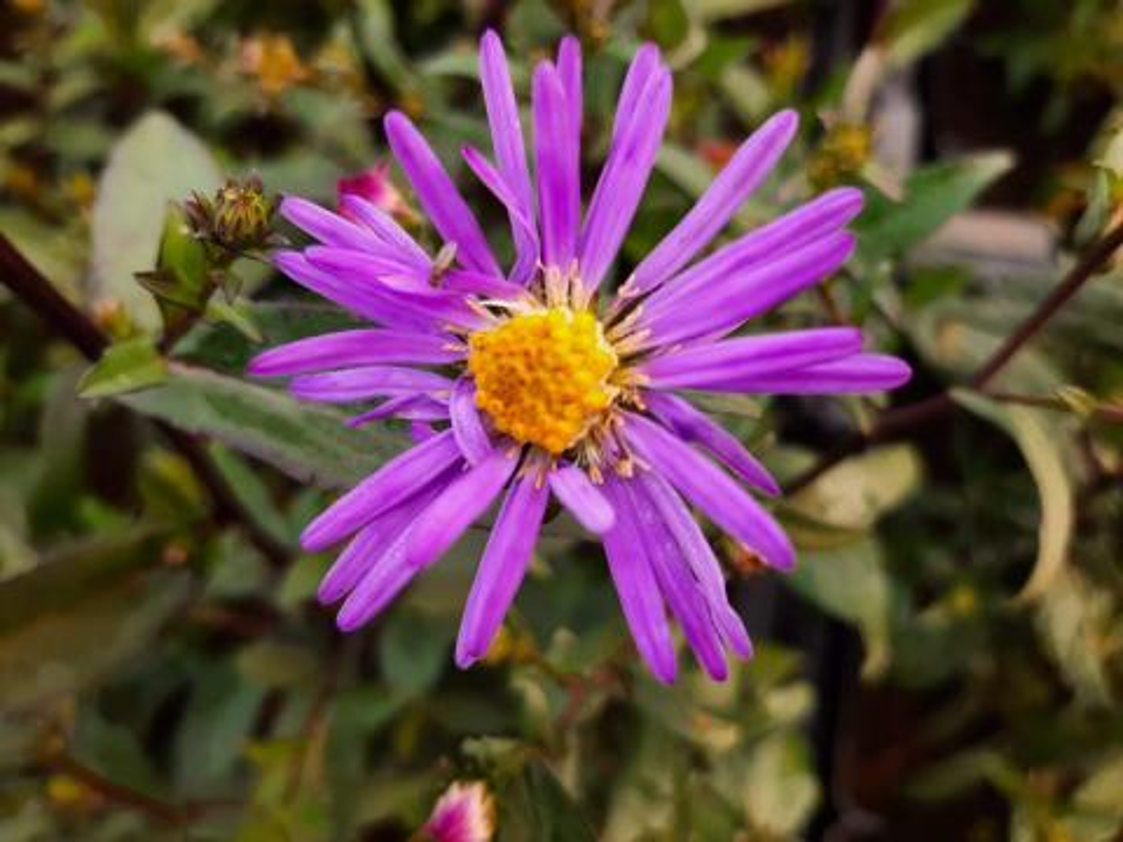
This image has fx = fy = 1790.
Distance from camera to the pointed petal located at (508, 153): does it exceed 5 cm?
yes
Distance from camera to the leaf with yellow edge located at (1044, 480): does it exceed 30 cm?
no
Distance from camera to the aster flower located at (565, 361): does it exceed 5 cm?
yes
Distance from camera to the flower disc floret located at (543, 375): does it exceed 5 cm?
yes
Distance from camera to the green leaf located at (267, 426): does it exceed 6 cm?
yes
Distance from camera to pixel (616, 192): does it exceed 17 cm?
no
